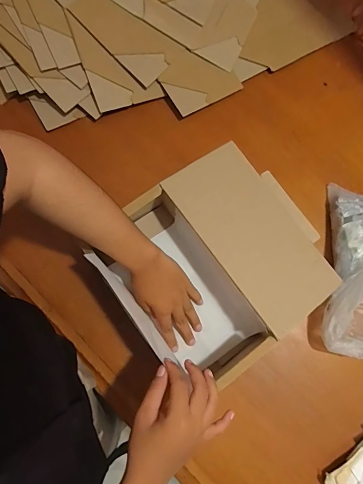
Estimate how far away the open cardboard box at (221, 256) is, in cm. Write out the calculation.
Opposite edges: (150, 189), (273, 344)
True size ≈ 29.7 cm
Size in the image = √((273 - 150)² + (344 - 189)²) = 198 px
Focal length ≈ 330 px
Depth = focal length · true size / size in the image = 330 · 29.7 / 198 = 49.5 cm
